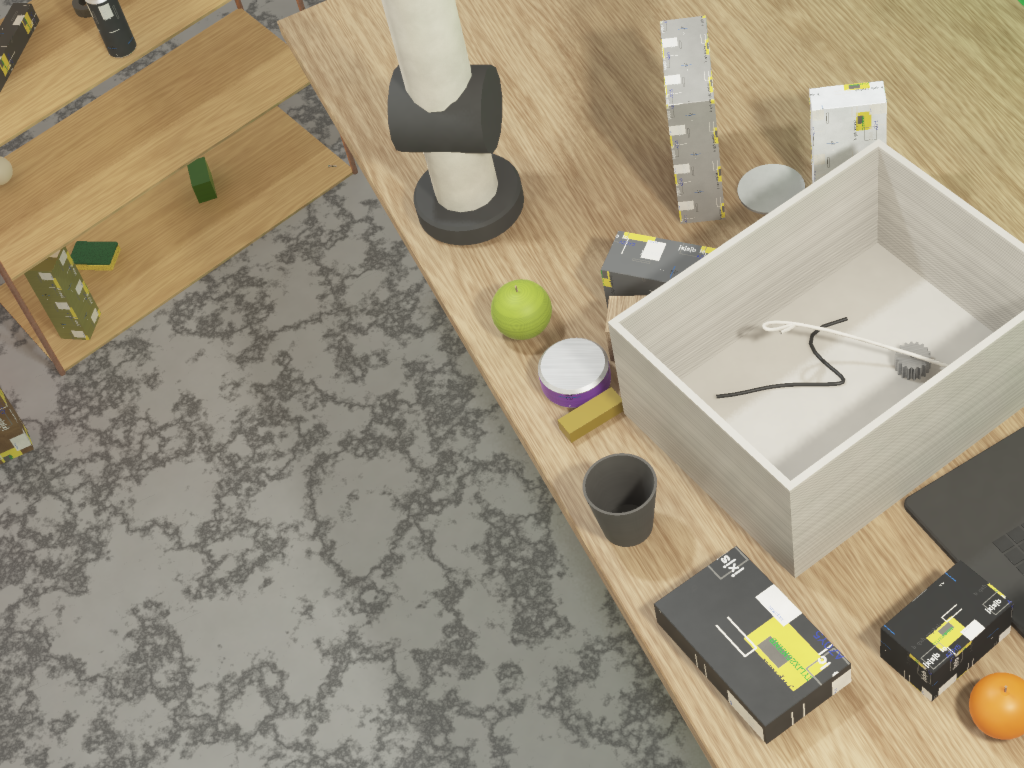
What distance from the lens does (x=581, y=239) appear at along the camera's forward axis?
2.236 m

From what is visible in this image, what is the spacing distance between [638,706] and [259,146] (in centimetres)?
159.3

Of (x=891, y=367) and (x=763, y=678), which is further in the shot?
(x=891, y=367)

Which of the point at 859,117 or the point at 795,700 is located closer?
the point at 795,700

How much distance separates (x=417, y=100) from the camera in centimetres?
210.9

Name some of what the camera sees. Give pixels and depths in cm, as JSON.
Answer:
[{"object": "gear", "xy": [911, 363], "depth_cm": 200.5}]

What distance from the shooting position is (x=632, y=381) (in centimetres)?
196.7

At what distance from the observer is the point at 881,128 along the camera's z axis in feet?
6.891

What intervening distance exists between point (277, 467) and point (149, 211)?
0.774 m

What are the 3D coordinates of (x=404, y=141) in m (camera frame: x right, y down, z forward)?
(-0.132, -0.298, 2.145)

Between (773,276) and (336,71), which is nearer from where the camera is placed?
(773,276)

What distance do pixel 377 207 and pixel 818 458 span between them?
181.9cm

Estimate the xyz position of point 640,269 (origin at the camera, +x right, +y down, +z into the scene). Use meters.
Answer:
(0.154, -0.137, 2.090)

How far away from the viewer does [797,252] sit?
2055mm

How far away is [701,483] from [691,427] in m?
0.103

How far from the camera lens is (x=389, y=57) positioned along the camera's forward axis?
8.232 ft

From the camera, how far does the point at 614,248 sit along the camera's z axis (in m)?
2.117

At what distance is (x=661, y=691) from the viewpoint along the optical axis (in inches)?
111.97
